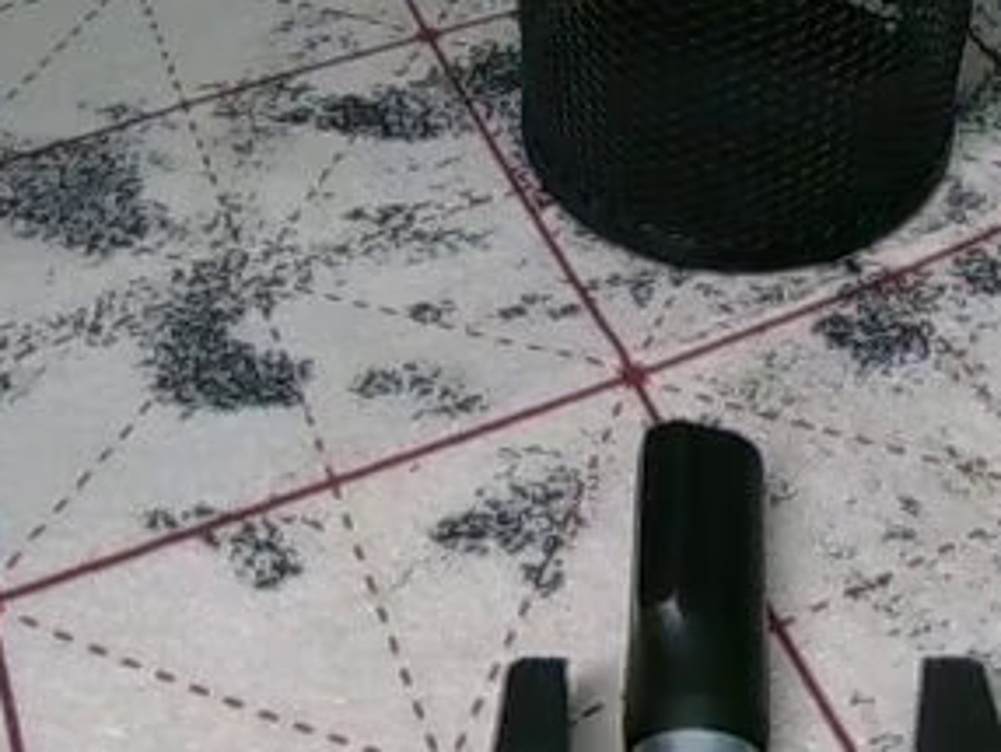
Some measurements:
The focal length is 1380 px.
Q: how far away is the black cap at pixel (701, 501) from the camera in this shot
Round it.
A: 0.19 meters.
